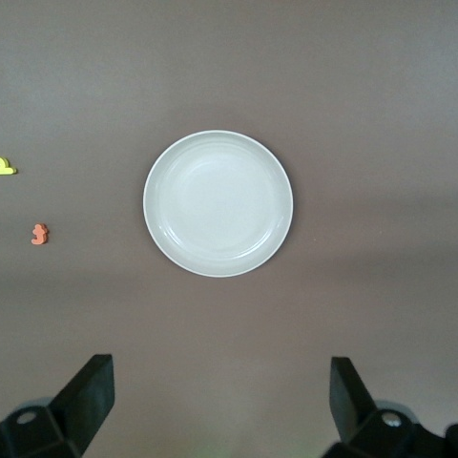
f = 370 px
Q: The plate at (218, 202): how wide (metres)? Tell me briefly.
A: Somewhere near 0.198 metres.
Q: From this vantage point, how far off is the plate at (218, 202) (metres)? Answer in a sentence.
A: The depth is 0.507 metres.
